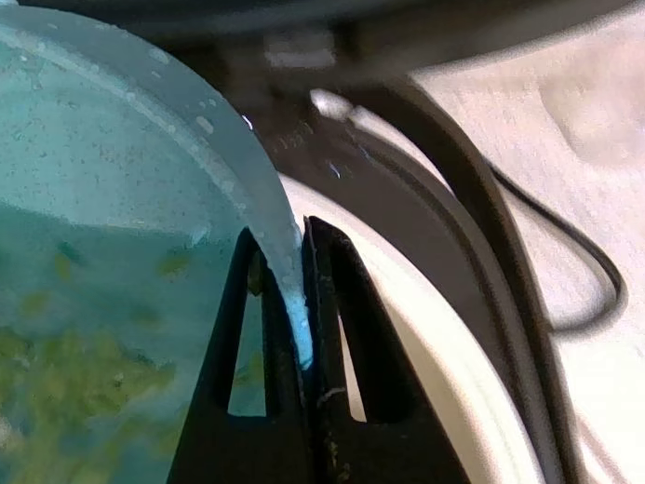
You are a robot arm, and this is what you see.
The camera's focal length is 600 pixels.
Say how far the surface at (66, 256) is from the surface at (158, 380). No need to be exact. -> About 4 centimeters
Say how far the surface at (166, 231) is from the surface at (134, 294). No need to be exact. -> About 2 centimeters
Say how far the surface at (166, 251) is from the surface at (197, 264). No need to be exact. -> About 1 centimeter
Where along the depth axis is the surface at (134, 294), counting from the camera? No need to be exact. -> About 16 centimeters
